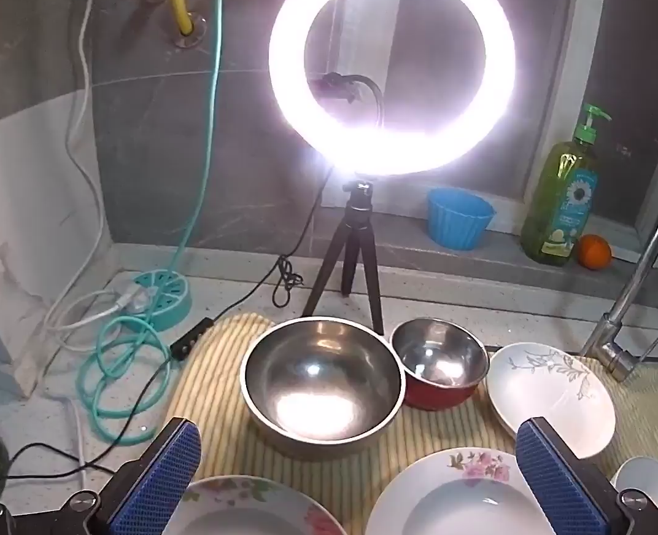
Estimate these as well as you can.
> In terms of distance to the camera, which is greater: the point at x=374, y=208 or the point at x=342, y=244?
The point at x=374, y=208
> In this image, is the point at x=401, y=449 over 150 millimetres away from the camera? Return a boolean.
True
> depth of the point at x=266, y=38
Approx. 407 millimetres
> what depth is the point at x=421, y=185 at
Approx. 624 millimetres
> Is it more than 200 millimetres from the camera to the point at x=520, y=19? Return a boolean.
True
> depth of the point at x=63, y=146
Approx. 409 millimetres
